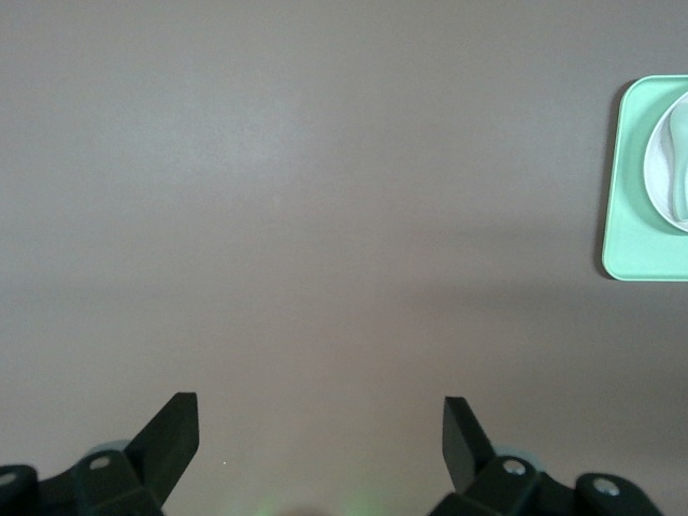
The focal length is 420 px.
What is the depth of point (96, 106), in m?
0.573
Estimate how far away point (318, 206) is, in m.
0.583
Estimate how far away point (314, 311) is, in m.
0.611
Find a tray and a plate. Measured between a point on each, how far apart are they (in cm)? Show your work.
Tray: pixel (643, 249), depth ≈ 56.6 cm
Plate: pixel (658, 169), depth ≈ 53.8 cm
Offset in the image plane ≈ 10.4 cm
Depth offset = 56.6 - 53.8 = 2.8 cm
Distance = sqrt(offset in the image plane^2 + depth offset^2) = sqrt(10.4^2 + 2.8^2) = 10.8 cm
